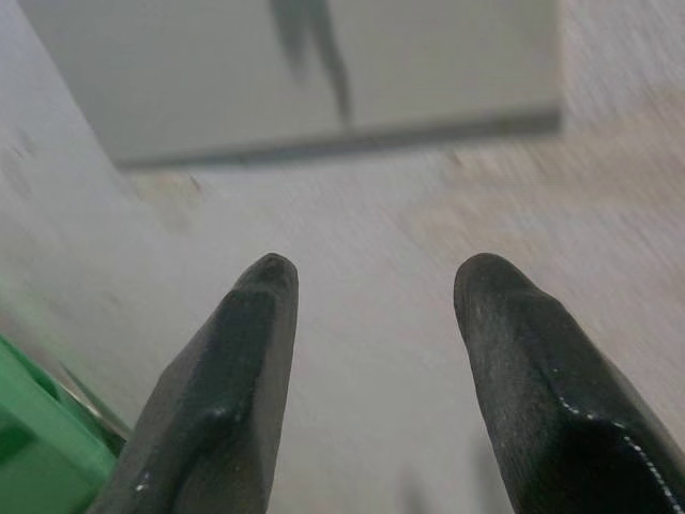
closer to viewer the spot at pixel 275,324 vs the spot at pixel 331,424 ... The spot at pixel 275,324.
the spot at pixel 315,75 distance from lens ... 0.159 m.
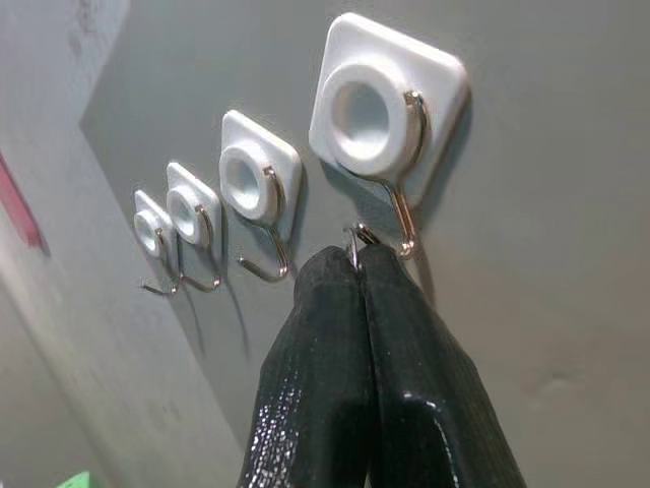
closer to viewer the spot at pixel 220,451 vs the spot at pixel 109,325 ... The spot at pixel 220,451.
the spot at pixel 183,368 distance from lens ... 0.333 m.
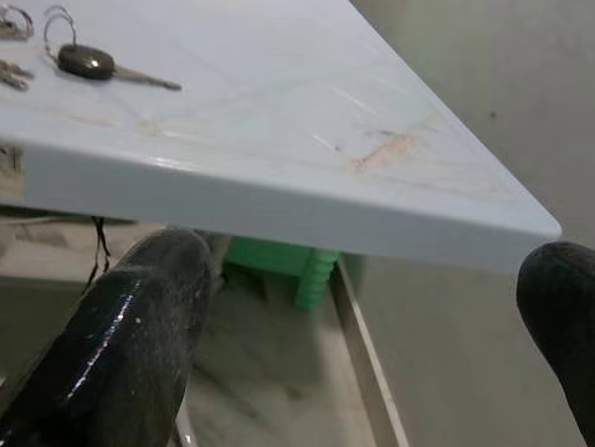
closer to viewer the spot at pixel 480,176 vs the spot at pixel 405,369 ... The spot at pixel 480,176.
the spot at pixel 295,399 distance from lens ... 1.024 m.
